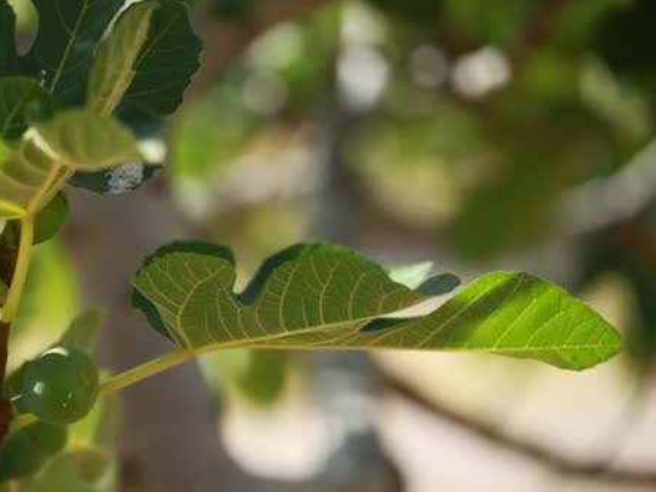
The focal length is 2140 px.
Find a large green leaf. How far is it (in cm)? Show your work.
Position in the image: (355, 306)
Endpoints: (138, 288), (616, 333)
Apparent span = √((616 - 138)² + (333 - 288)²) = 480 px
Physical span ≈ 17.0 cm
Distance from the camera = focal length × physical span / apparent span = 2140 × 17.0 / 480 = 75.8 cm
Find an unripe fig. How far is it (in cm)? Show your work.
Position in the image: (59, 386)
Endpoints: (21, 410), (93, 365)
Apparent span = √((93 - 21)² + (410 - 365)²) = 85 px
Physical span ≈ 2.8 cm
Distance from the camera = focal length × physical span / apparent span = 2140 × 2.8 / 85 = 70.5 cm
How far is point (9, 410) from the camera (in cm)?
75.7
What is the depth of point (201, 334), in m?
0.772
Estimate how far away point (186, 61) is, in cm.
76.4
